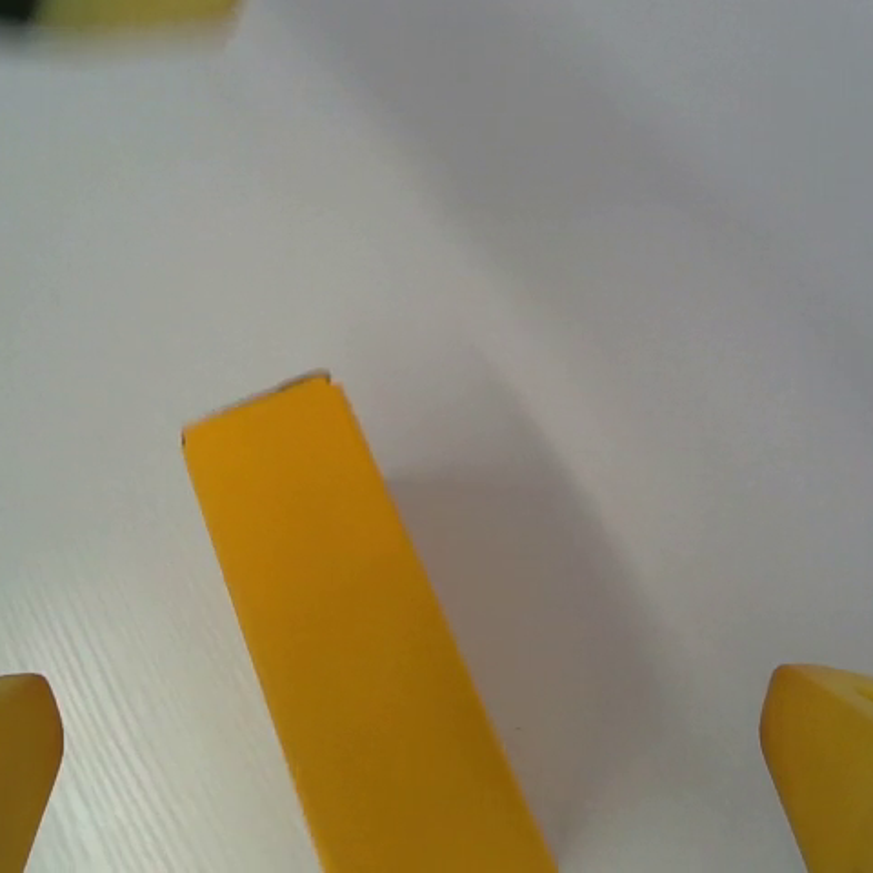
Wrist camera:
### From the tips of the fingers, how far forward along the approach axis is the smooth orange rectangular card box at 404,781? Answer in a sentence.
I'd say 2.4cm.

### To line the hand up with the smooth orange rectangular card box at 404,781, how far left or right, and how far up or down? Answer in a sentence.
The move is 0.1cm left and 4.6cm down.

